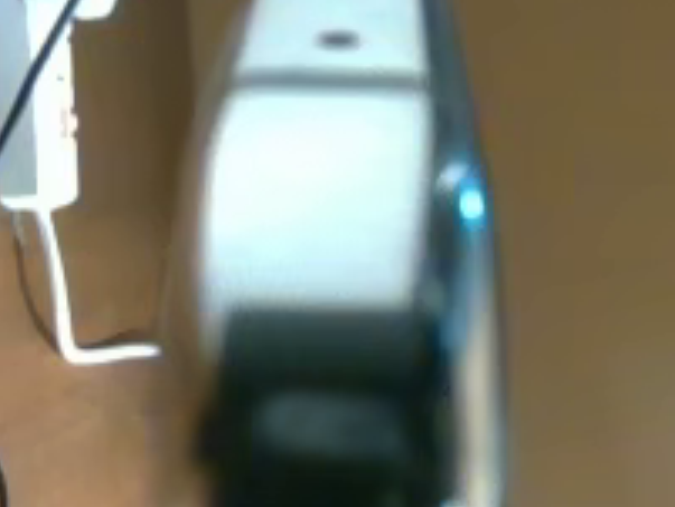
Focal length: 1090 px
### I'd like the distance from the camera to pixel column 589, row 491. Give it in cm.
91.5 cm, roughly.

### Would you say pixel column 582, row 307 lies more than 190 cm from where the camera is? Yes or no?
No.

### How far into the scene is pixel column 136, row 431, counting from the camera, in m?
About 0.769 m from the camera.

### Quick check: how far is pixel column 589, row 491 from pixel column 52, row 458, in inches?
roughly 18.9 in

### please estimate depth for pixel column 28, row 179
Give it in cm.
The camera is 57.2 cm from pixel column 28, row 179.

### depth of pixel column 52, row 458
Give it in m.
I'd estimate 0.625 m.

